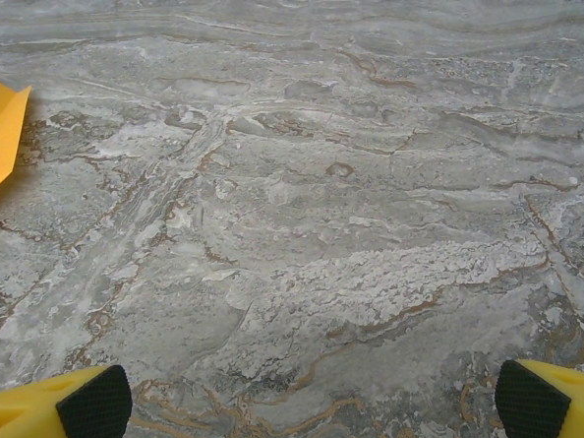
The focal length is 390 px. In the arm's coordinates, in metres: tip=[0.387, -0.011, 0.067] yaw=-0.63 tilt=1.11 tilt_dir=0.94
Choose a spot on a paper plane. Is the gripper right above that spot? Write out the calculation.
Paper plane: at (7, 123)
Where the gripper would land: (315, 430)
Error right in the image ≈ -0.182 m
Error up in the image ≈ 0.170 m
Image right, in the arm's axes = (cos(yaw), sin(yaw)) = (cos(-0.63), sin(-0.63)) = (0.808, -0.589)
Image up, in the arm's axes = (-sin(yaw), cos(yaw)) = (0.589, 0.808)
Move = error right × image right + error up × image up = -0.182 × (0.808, -0.589) + 0.170 × (0.589, 0.808) = (-0.047, 0.245) m
Goal = tip + move = (0.387, -0.011) + (-0.047, 0.245) = (0.340, 0.234) m
Distance to move = √((-0.047)² + 0.245²) = 0.249 m
Lined up (within 0.02 m)? 0.249 ≥ 0.02, so no
